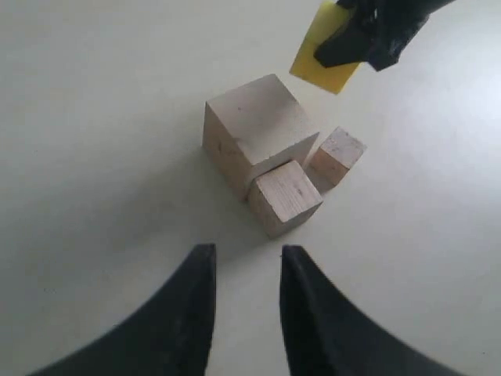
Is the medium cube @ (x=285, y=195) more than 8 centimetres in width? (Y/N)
N
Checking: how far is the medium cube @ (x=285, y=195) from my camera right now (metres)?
Estimated at 0.362 metres.
